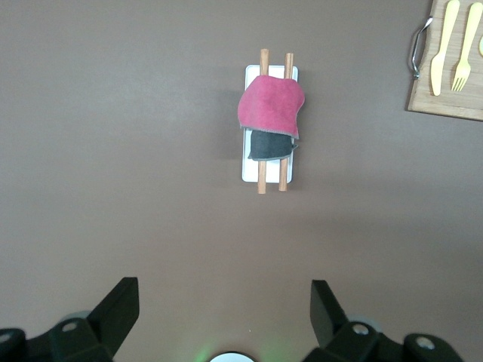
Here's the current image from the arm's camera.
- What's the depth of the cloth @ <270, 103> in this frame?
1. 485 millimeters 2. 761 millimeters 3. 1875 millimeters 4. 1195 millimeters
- 1. 485 millimeters
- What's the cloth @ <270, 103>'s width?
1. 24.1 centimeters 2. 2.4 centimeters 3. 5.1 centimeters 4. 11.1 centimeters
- 4. 11.1 centimeters
